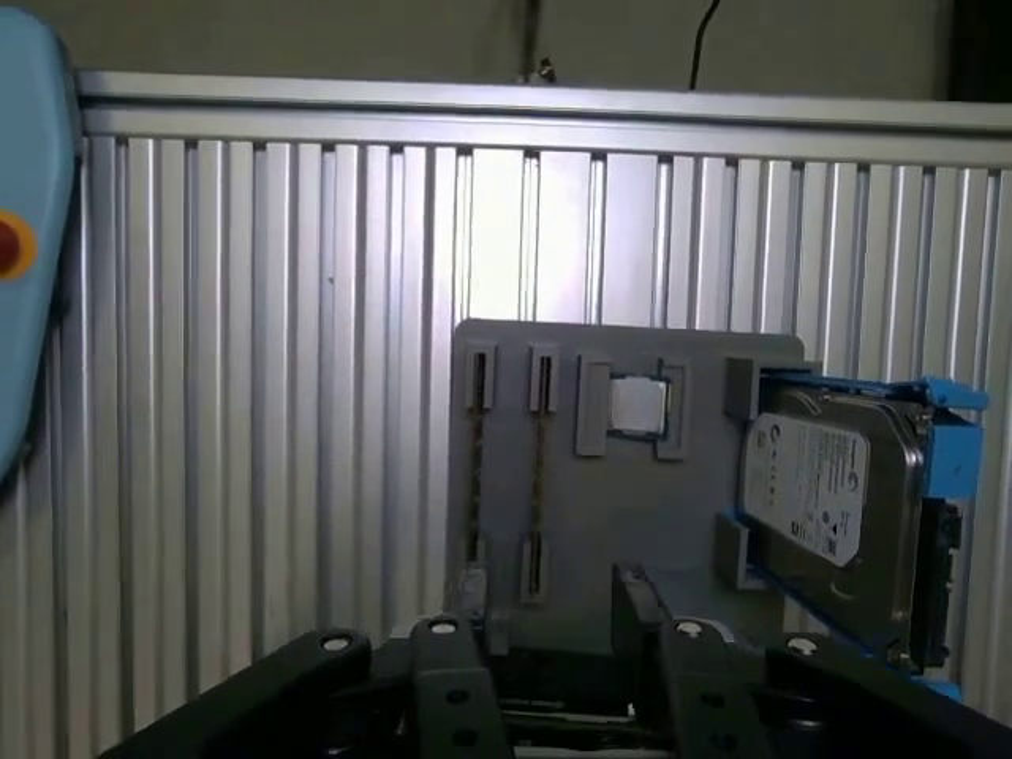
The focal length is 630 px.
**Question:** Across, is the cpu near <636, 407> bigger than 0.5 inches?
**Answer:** yes

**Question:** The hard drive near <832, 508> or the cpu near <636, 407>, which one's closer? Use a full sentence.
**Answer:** Of the cpu near <636, 407> and the hard drive near <832, 508>, the lower depth value goes to the hard drive.

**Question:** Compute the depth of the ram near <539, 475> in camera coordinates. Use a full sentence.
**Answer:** As far as I can tell, the ram near <539, 475> is 14.4 inches from the camera.

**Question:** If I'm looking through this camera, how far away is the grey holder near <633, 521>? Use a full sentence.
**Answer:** From the lens, the grey holder near <633, 521> is about 14.6 inches away.

